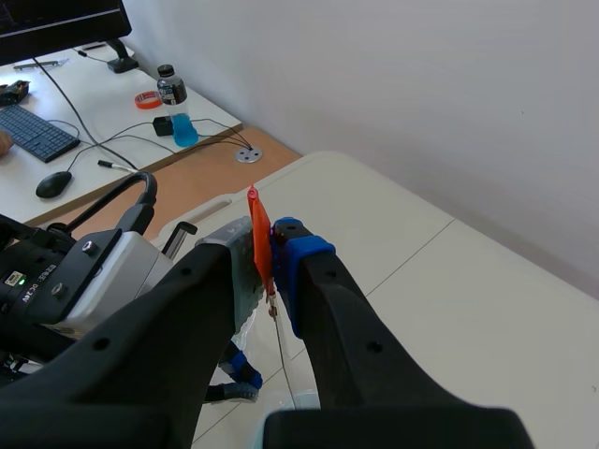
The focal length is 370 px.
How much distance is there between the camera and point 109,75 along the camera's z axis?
140.7 centimetres

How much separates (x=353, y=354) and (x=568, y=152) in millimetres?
594

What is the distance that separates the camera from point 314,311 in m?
0.089

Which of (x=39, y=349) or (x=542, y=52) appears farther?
(x=542, y=52)

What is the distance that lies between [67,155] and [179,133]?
1.075 ft

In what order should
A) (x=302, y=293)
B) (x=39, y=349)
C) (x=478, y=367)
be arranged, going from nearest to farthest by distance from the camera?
(x=302, y=293) → (x=39, y=349) → (x=478, y=367)

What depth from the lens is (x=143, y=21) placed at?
4.414 feet

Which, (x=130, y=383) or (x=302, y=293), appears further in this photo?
(x=302, y=293)

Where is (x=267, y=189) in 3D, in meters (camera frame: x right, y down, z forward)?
(-0.062, -0.055, 0.609)

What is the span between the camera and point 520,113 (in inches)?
21.11

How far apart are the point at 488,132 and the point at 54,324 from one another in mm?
623

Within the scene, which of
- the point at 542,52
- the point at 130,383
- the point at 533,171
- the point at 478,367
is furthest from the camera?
the point at 533,171

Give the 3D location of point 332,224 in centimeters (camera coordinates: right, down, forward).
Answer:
(4.2, 0.4, 55.1)

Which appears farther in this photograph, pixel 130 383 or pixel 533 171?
pixel 533 171

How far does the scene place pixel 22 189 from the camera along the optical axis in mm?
944

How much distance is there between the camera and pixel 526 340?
41.9 cm

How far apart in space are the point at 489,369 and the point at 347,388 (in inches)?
16.11

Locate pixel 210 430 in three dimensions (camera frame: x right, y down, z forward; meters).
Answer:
(-0.094, 0.207, 0.360)

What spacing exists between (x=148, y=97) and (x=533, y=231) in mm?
1210

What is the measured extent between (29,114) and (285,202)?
110.4cm

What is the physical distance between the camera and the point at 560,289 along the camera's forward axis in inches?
18.19

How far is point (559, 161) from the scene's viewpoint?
0.529 meters

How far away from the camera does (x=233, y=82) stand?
1.100m
